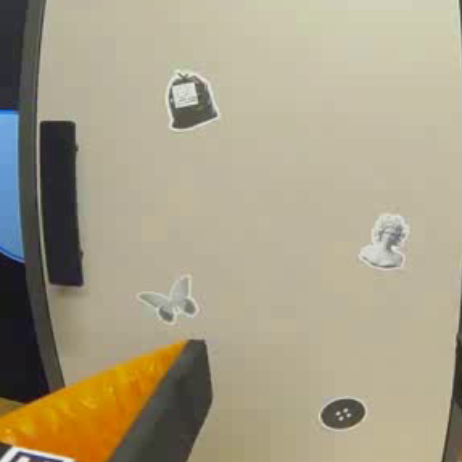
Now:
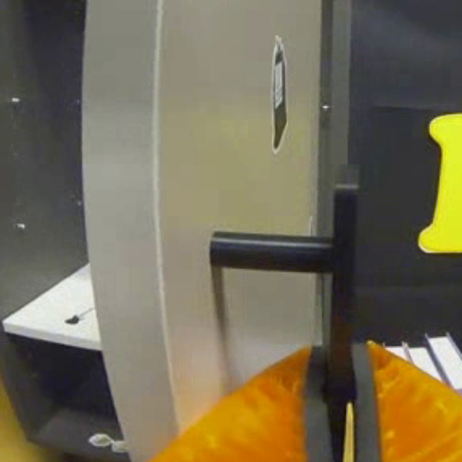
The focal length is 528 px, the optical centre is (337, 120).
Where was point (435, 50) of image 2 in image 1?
out of view
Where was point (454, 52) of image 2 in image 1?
out of view
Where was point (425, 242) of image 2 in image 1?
out of view
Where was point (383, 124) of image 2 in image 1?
hidden
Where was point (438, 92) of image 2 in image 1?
out of view
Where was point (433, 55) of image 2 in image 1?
out of view
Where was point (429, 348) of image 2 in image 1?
out of view
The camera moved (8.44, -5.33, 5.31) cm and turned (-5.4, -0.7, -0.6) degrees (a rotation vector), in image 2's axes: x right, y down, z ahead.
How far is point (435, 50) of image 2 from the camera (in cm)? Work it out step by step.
Match in image 1: out of view, so can't triangulate
Estimated depth: about 89.4 cm
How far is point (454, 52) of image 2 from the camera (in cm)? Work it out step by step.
Match in image 1: out of view, so can't triangulate
Estimated depth: about 89.7 cm
